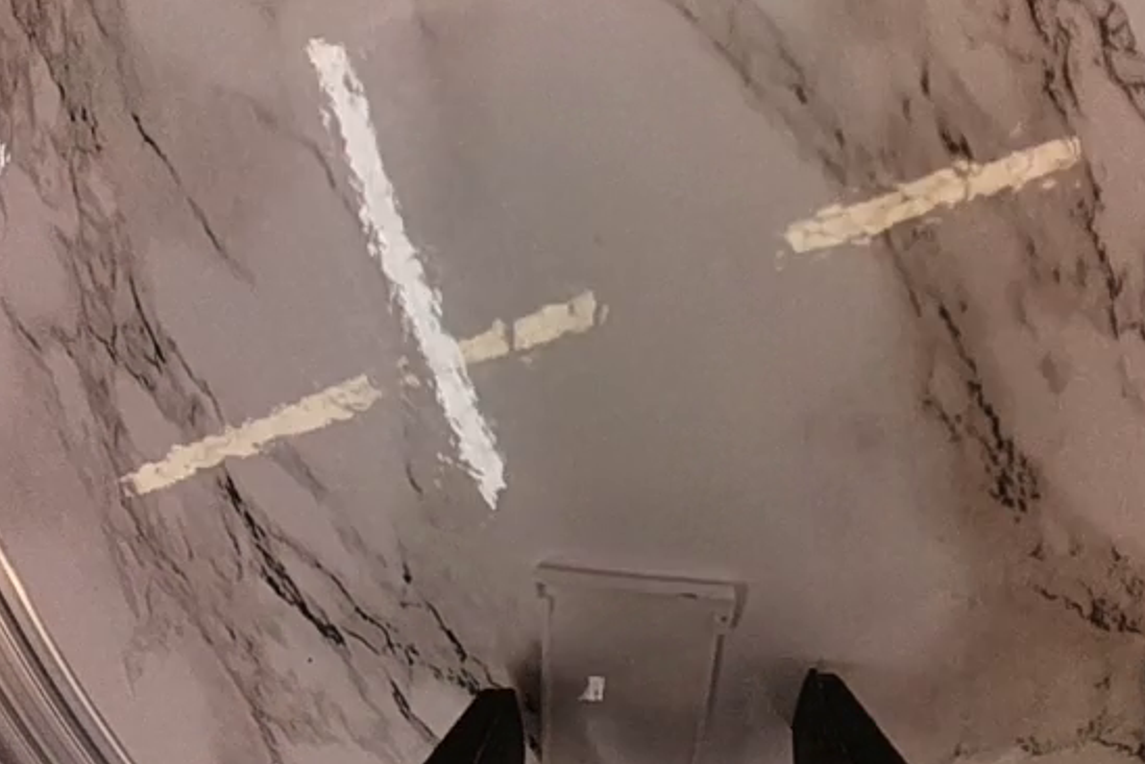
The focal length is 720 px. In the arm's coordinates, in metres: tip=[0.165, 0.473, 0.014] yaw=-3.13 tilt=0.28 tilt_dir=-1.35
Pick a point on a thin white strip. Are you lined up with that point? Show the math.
Thin white strip: pixel (841, 224)
Spot straight below the gripper: (659, 704)
Offset right in the picture ≈ 0.022 m
Offset up in the picture ≈ 0.068 m
Picture right, in the arm's axes = (cos(yaw), sin(yaw)) = (cos(-3.13), sin(-3.13)) = (-1.000, -0.012)
Picture up, in the arm's axes = (-sin(yaw), cos(yaw)) = (0.012, -1.000)
Move = offset right × picture right + offset up × picture up = 0.022 × (-1.000, -0.012) + 0.068 × (0.012, -1.000) = (-0.021, -0.068) m
Target = tip + move = (0.165, 0.473) + (-0.021, -0.068) = (0.144, 0.405) m
Length of the move = √((-0.021)² + (-0.068)²) = 0.071 m
Lined up (within 0.02 m)? 0.071 ≥ 0.02, so no
